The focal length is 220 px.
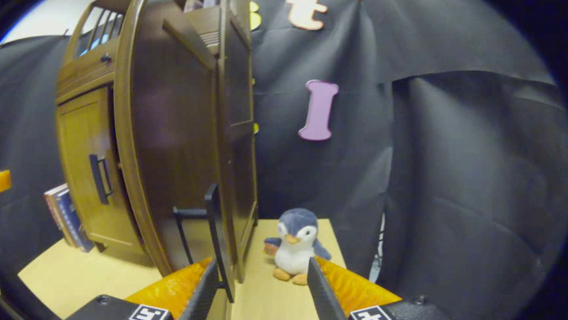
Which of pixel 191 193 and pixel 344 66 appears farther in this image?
pixel 344 66

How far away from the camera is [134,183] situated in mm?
94

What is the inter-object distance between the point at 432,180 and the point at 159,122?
71.7 centimetres

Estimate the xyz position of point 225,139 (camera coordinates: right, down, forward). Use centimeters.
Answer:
(-10.6, -4.4, 36.6)

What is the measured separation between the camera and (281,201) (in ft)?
3.29

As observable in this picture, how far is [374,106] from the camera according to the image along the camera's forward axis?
90.3 cm

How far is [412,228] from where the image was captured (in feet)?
2.10

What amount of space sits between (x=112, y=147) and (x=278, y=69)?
0.73 m

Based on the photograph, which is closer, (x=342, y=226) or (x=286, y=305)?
(x=286, y=305)

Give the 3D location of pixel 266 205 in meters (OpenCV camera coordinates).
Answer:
(-0.085, 0.252, 0.999)

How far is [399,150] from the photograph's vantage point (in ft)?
2.67

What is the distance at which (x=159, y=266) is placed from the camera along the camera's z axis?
10.6 centimetres

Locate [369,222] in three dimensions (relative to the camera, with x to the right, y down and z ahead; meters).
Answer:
(0.456, 0.358, 0.979)

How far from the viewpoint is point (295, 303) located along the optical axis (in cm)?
40.4

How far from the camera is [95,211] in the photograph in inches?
16.22

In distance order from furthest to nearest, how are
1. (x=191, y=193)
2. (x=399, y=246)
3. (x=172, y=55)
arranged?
(x=399, y=246) > (x=191, y=193) > (x=172, y=55)

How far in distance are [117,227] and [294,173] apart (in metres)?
0.77

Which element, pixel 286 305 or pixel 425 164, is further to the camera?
pixel 425 164

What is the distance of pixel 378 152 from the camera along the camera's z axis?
0.94 meters

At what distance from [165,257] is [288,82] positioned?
0.89 metres

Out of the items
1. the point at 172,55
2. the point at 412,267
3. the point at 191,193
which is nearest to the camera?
the point at 172,55

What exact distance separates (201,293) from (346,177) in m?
0.97

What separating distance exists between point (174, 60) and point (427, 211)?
2.501 feet
